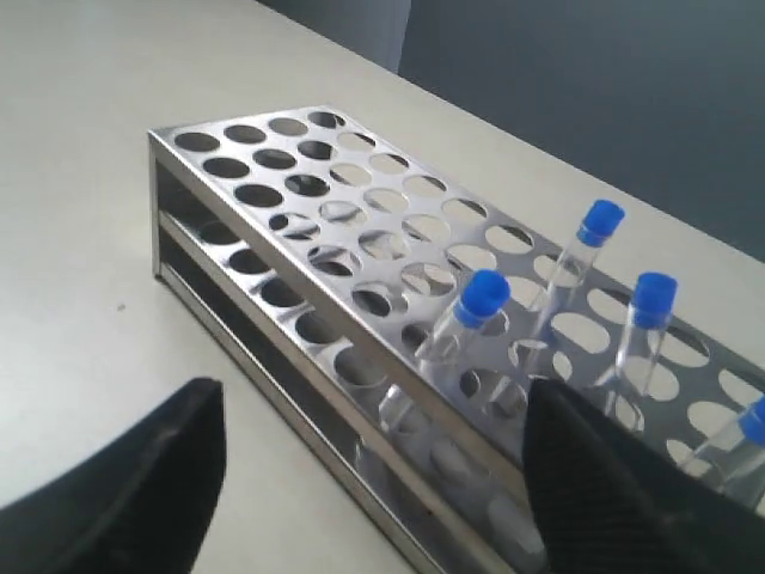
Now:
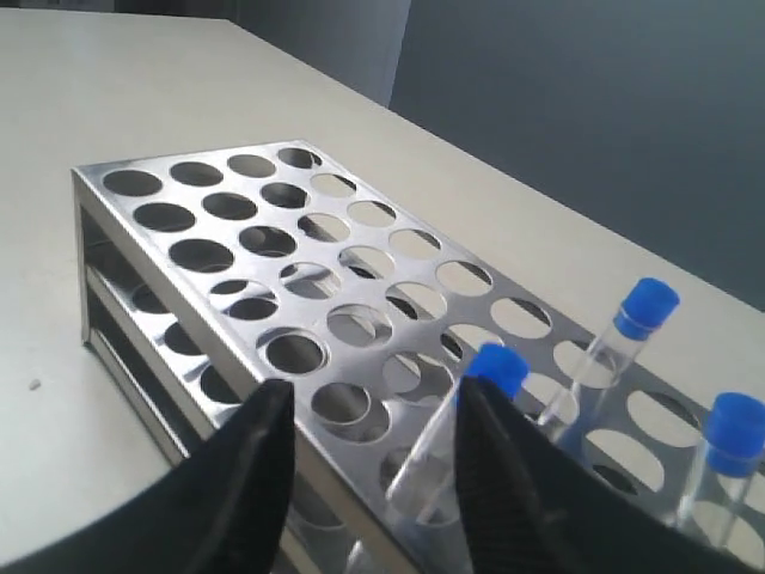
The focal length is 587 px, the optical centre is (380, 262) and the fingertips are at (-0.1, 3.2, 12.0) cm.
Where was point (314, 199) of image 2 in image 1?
[341, 152]
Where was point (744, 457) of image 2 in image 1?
[658, 313]
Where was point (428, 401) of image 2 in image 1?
[436, 294]
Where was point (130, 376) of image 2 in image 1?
[198, 297]
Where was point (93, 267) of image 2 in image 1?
[165, 211]
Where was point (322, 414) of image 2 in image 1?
[359, 301]
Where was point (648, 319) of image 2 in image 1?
[603, 230]
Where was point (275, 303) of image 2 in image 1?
[317, 231]
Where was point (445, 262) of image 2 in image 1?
[449, 200]
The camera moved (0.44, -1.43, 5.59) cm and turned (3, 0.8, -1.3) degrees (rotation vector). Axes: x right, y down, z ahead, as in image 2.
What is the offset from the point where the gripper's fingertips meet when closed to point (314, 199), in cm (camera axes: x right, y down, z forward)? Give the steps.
Match in image 1: (341, 152)
Lens distortion: small
With the camera's turn undone = (341, 152) rotated by (-3, -0.8, 1.3) degrees = (335, 182)
Shift in x = 335 - 314 = 21 px
Pixels from centre = 335 - 380 = -45 px
Depth = (focal length · move right - pixels from centre · move ahead) / shift = (587 · 0.44 - (-45) · 5.59) / 21 = (258.28 - (-251.55)) / 21 = 509.83 / 21 = 24.3 cm
Right of the camera = (x - centre x) · depth / focal length = (314 - 380) · 24.3 / 587 = -2.7 cm
Down from the camera = (y - centre y) · depth / focal length = (199 - 262) · 24.3 / 587 = -2.6 cm
Offset = (right, down, depth) - fingertips = (-2.7, -2.6, 24.3) - (-0.1, 3.2, 12.0) = (-2.6, -5.8, 12.3) cm
Between the fingers? no
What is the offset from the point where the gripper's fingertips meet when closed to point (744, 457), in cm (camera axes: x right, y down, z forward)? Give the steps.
Match in image 1: (658, 313)
Lens distortion: small
With the camera's turn undone = (658, 313) rotated by (-3, -0.8, 1.3) degrees = (648, 350)
Shift in y = 350 - 457 = -107 px
Pixels from centre = 350 - 262 = 88 px
Depth = (focal length · move down - pixels from centre · move ahead) / shift = (587 · (-1.43) - 88 · 5.59) / (-107) = (-839.41 - 491.92) / (-107) = -1331.33 / (-107) = 12.4 cm
Right of the camera = (x - centre x) · depth / focal length = (744 - 380) · 12.4 / 587 = 7.7 cm
Down from the camera = (y - centre y) · depth / focal length = (457 - 262) · 12.4 / 587 = 4.1 cm
Offset = (right, down, depth) - fingertips = (7.7, 4.1, 12.4) - (-0.1, 3.2, 12.0) = (7.8, 0.9, 0.4) cm
Between the fingers? no
